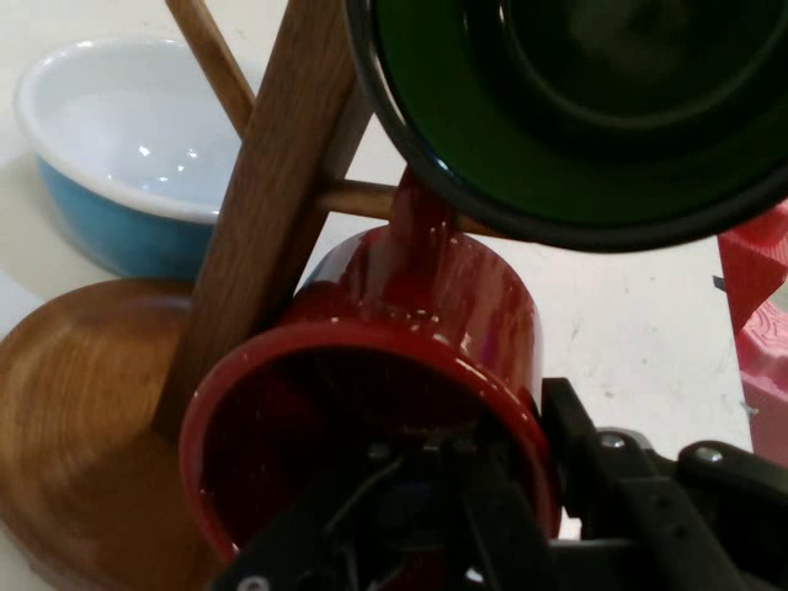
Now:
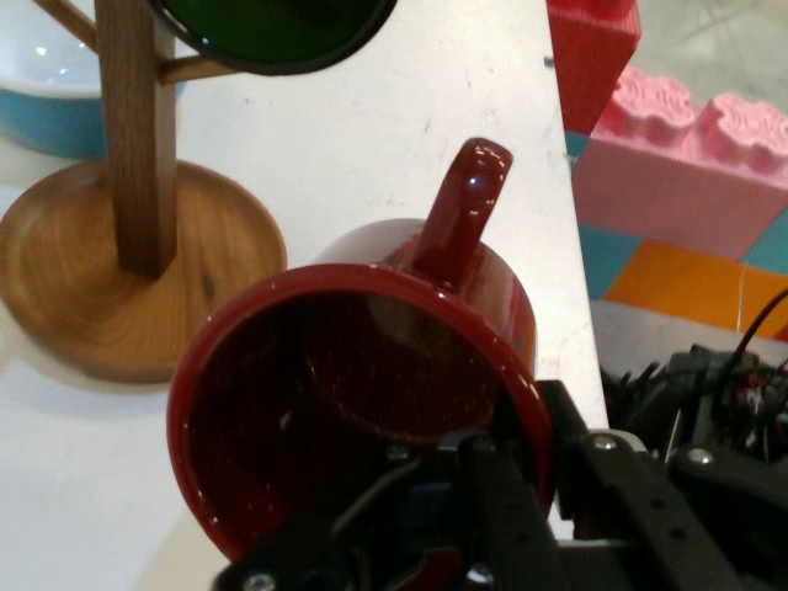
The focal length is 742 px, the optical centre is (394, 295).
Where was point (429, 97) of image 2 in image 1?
[579, 296]
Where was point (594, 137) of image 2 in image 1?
hidden
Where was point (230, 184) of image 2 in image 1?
hidden
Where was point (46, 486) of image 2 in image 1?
out of view
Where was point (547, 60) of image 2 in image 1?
[716, 280]
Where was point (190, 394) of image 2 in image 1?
moved
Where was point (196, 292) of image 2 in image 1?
hidden
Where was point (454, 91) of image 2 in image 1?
[610, 294]
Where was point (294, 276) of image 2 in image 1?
moved
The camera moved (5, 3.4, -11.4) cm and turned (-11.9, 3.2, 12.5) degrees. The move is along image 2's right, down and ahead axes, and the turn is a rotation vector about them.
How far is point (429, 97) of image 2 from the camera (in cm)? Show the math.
Same point in image 1: (579, 296)
Lens distortion: small
Without the rotation = (579, 296) rotated by (11.9, -3.2, -12.5) degrees = (519, 105)
Parallax in x = 519 − 429 = 90 px
Pixels from centre = 519 − 394 = 125 px
Depth = (focal length × move right − pixels from centre × move ahead) ÷ parallax = (742 × 5 − 125 × (-11.4)) ÷ 90 = (3710 − (-1425)) ÷ 90 = 5135 ÷ 90 = 57.1 cm
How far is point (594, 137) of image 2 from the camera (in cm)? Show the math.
Same point in image 1: hidden, so can't triangulate
Depth by eye ≈ 101.7 cm
